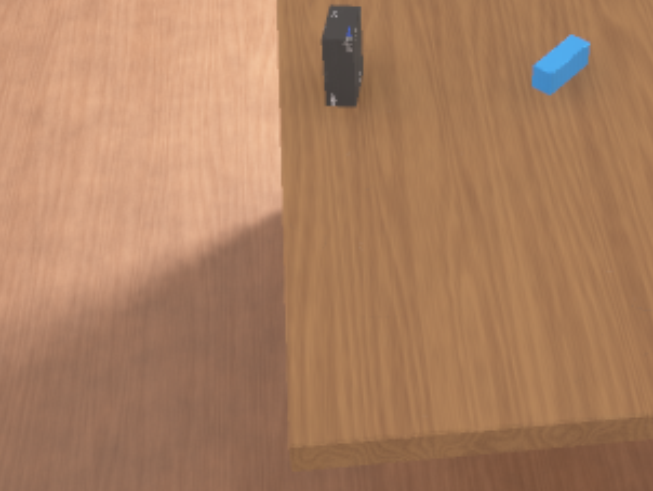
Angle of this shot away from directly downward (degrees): 43°
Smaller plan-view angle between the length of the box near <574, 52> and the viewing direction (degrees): 47°
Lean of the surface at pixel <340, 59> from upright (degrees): 0°
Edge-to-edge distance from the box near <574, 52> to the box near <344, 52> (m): 0.142 m
